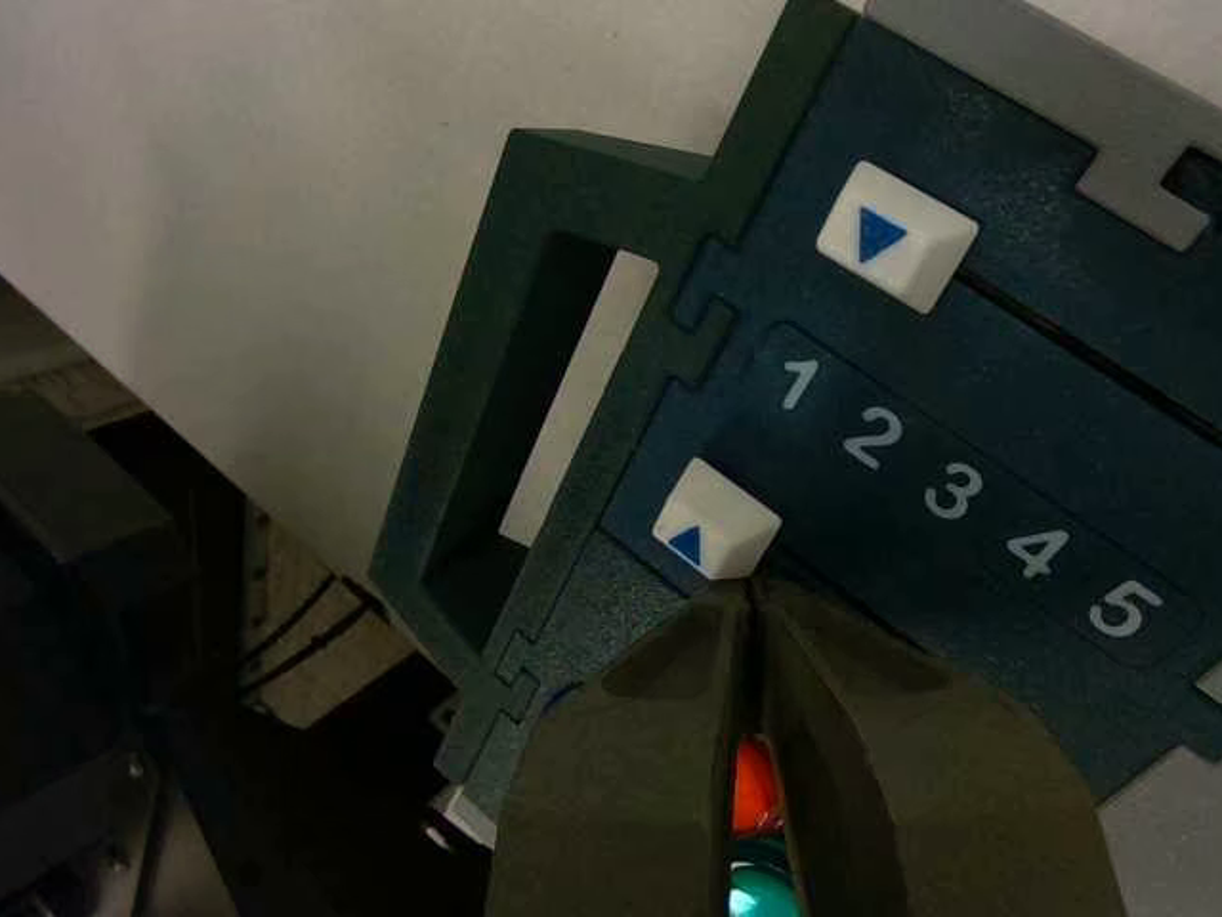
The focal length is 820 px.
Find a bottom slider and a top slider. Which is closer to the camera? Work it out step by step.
Bottom slider: at (716, 522), depth ≈ 13.9 cm
Top slider: at (898, 234), depth ≈ 10.4 cm
Compare the depths: 10.4 < 13.9
Closer to the camera: top slider
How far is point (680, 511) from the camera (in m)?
0.14
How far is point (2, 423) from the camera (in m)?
0.24
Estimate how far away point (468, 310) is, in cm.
15.9
